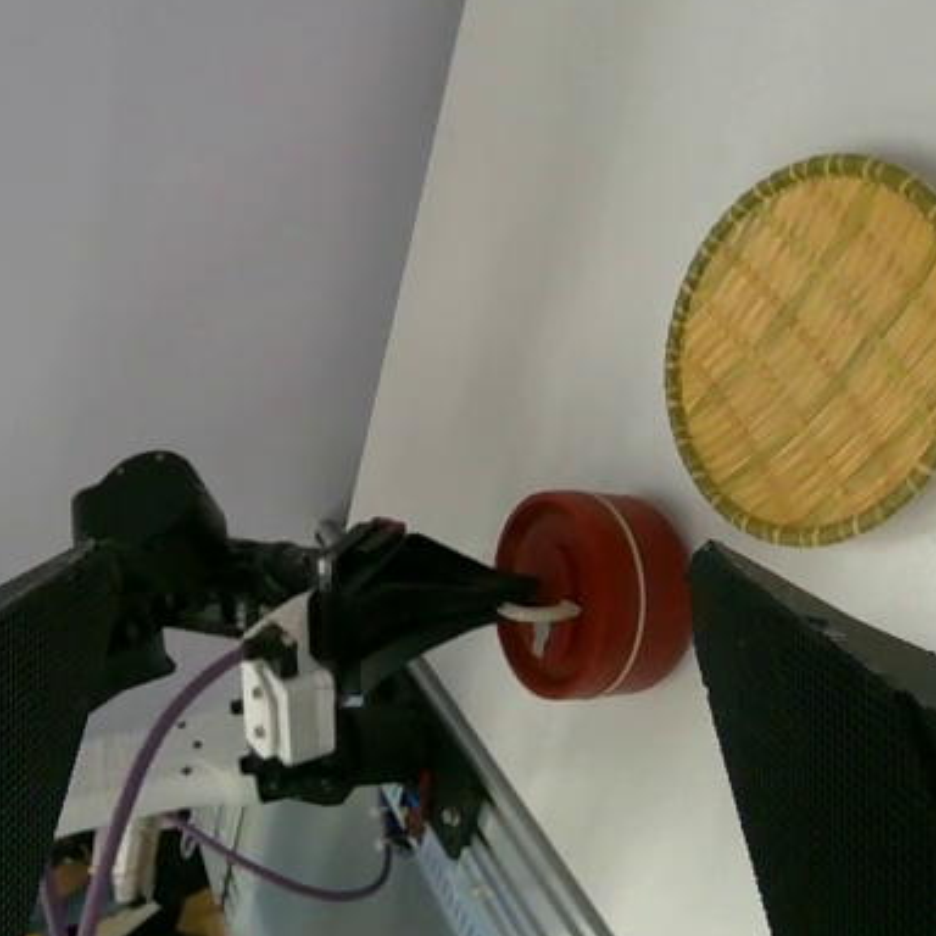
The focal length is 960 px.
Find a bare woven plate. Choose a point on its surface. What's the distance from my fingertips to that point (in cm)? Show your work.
Where the fingertips would meet: at (395, 555), depth ≈ 14.9 cm
Bare woven plate: at (822, 366), depth ≈ 44.0 cm
Ahead = object depth - fingertip depth = 44.0 - 14.9 = 29.1 cm
Right of the fingertips ≈ 19.0 cm
Down from the fingertips ≈ -4.7 cm
Total distance = √(ahead² + right² + down²) = √(29.1² + 19.0² + (-4.7)²) = 35.1 cm
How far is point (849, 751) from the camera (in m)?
0.094
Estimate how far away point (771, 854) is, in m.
0.114
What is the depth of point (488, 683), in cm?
70.2
